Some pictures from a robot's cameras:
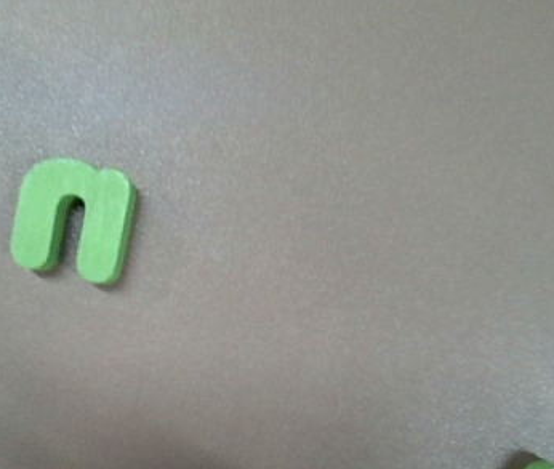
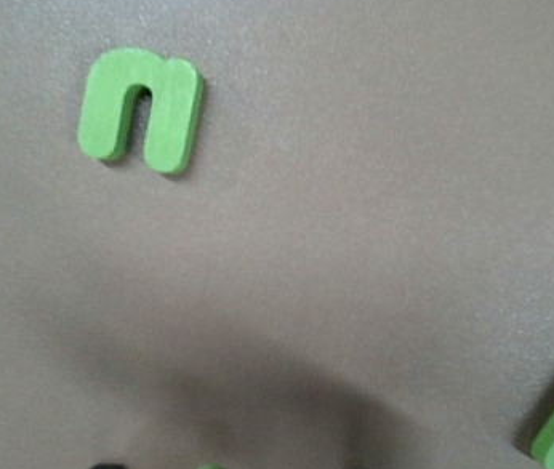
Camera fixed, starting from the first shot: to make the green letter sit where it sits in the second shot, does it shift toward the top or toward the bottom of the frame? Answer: Toward the top
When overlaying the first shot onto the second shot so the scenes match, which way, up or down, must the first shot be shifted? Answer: Up
